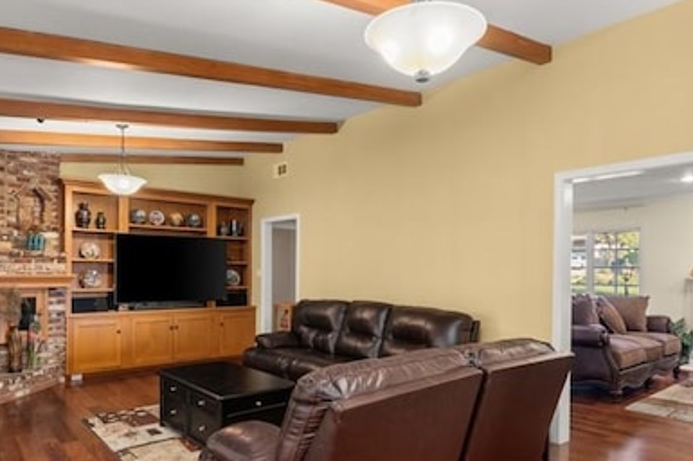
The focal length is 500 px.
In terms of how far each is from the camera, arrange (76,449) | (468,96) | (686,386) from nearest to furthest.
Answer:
(76,449), (468,96), (686,386)

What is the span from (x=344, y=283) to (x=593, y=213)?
195 inches

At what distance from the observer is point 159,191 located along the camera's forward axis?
6454mm

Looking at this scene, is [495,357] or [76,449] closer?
[495,357]

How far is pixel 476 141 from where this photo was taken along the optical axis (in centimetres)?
451

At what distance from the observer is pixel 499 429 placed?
254cm

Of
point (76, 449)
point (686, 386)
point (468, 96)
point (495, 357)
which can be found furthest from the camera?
point (686, 386)

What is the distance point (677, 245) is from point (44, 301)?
853 centimetres

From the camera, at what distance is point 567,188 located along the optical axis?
3.96 metres

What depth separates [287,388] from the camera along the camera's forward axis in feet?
12.4

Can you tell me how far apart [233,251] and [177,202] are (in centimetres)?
120

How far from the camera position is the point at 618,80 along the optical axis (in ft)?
12.0

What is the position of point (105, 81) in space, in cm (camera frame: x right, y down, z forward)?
(-189, -115, 383)

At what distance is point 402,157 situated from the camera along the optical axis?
17.1ft

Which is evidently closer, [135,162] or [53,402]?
[53,402]

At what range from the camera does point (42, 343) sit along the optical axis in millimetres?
5363

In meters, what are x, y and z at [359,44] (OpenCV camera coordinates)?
(0.07, -1.27, 3.53)

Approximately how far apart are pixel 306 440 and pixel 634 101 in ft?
10.5

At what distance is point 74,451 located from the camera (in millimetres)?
3483

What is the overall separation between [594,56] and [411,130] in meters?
1.76

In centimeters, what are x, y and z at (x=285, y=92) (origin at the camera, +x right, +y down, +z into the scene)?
(-57, -122, 451)

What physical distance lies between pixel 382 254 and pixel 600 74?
254 centimetres

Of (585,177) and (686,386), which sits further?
(686,386)
